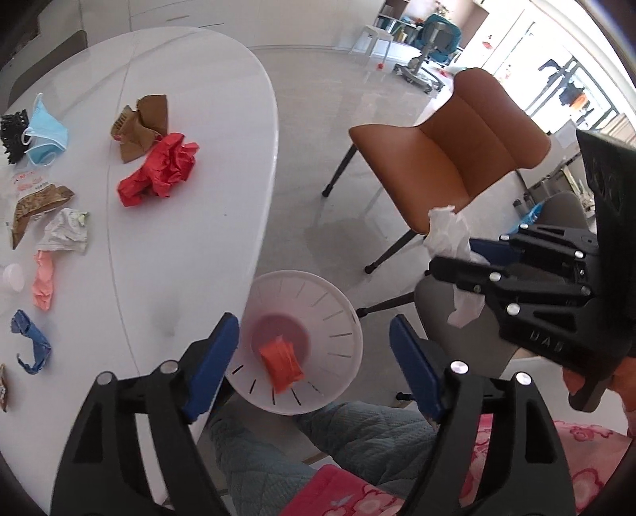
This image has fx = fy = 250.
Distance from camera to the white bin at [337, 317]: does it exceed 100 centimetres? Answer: nope
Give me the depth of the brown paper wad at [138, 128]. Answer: I'd say 18.8 centimetres.
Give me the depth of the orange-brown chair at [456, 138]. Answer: About 75.7 centimetres from the camera.
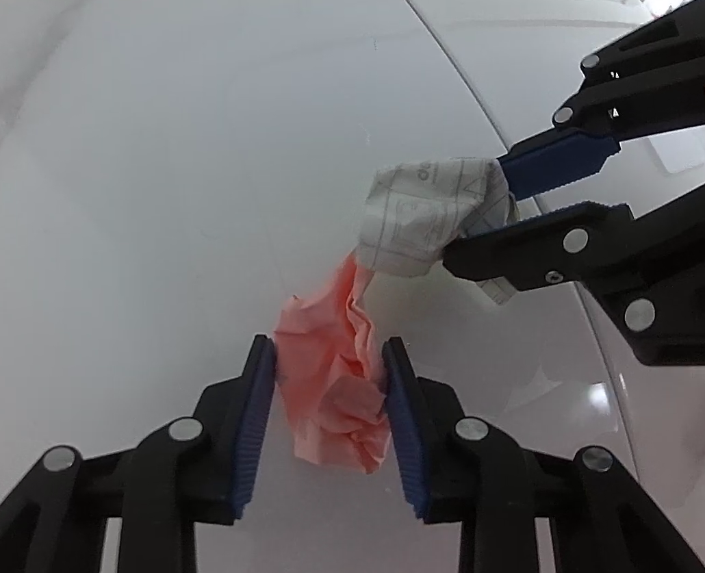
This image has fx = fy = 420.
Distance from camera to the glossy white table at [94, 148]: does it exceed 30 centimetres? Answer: nope
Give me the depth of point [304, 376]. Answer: I'd say 12.1 centimetres.
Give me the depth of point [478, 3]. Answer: About 19.8 centimetres from the camera.
